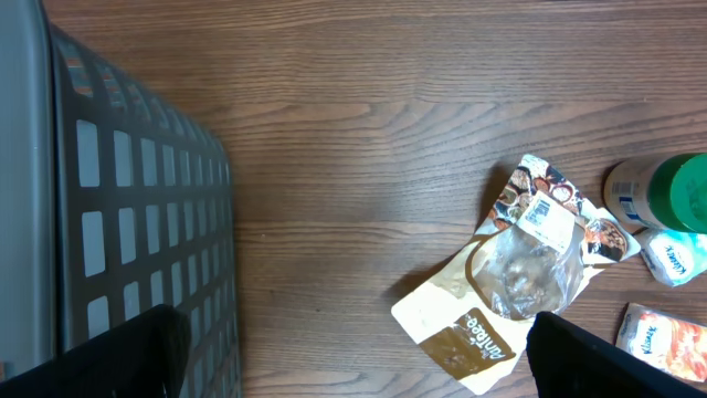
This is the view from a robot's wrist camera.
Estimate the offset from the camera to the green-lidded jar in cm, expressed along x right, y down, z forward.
(24.9, -1.4, 29.2)
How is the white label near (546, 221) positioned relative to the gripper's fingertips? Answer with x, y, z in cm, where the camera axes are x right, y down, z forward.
(17.2, -1.5, 22.5)
